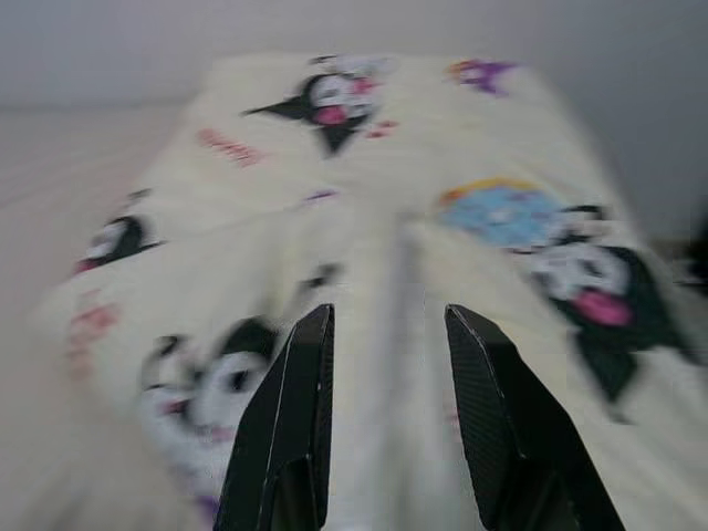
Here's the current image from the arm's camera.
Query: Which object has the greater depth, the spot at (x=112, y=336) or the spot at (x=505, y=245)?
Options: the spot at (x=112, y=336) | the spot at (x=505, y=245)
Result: the spot at (x=505, y=245)
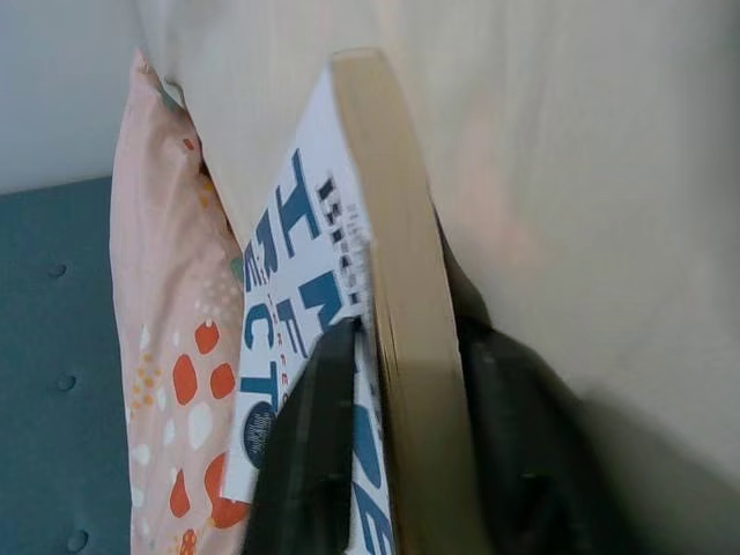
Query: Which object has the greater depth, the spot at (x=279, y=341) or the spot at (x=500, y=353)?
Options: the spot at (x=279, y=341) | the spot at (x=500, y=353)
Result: the spot at (x=279, y=341)
